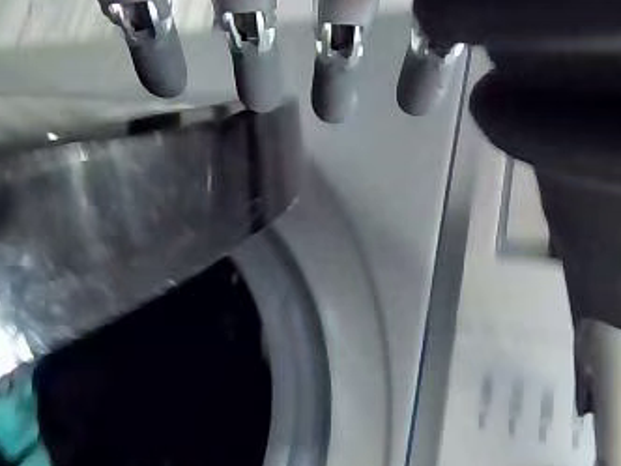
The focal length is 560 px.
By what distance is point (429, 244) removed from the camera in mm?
294

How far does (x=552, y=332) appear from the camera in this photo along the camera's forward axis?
0.250 m

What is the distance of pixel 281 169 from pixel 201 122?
4.2 centimetres

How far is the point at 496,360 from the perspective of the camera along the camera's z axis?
0.260 m

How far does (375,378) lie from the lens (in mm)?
292

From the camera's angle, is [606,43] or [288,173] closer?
[606,43]

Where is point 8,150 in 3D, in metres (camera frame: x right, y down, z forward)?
(-0.045, -0.013, 0.089)

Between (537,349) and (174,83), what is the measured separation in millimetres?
193

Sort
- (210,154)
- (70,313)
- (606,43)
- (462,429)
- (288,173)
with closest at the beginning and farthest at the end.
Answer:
(606,43), (70,313), (210,154), (288,173), (462,429)

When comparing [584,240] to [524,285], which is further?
[524,285]

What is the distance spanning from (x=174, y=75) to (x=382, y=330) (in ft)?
0.603

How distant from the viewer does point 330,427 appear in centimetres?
30.2

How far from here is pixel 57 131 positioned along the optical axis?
0.103 meters

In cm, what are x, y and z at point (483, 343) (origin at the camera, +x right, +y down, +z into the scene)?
(8.2, 5.2, 26.5)

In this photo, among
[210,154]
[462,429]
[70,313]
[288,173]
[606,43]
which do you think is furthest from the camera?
[462,429]

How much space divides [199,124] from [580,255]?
0.338 feet

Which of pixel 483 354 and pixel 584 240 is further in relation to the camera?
pixel 483 354

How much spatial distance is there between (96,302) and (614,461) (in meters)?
0.089

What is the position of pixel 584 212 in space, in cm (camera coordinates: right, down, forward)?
(2.8, -0.2, 5.5)

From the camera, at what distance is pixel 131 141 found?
0.375 ft

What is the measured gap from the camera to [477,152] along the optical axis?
0.952 feet

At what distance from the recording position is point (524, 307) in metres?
0.259

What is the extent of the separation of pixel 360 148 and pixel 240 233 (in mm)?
191
